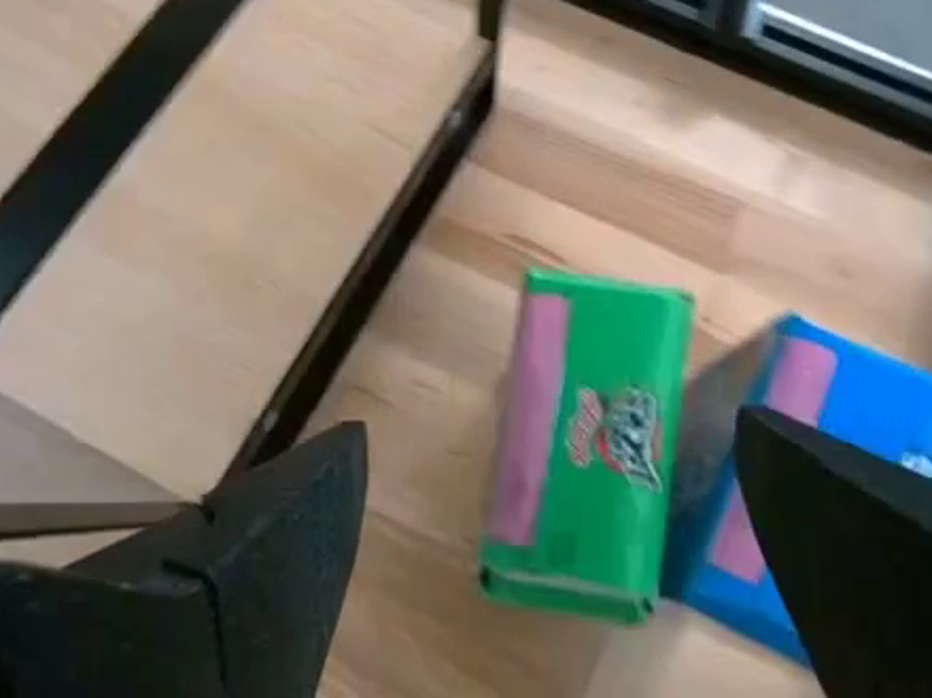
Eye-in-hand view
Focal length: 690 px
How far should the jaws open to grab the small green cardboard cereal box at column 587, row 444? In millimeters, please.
It measures about 38 mm.
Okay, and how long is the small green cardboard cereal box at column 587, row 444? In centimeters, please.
close to 7.4 cm
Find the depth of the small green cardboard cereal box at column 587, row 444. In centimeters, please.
That's 14.8 cm.
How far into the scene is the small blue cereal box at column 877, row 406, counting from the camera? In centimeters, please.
It's about 15.6 cm away.
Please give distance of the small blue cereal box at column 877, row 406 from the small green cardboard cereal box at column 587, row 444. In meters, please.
Roughly 0.068 m.
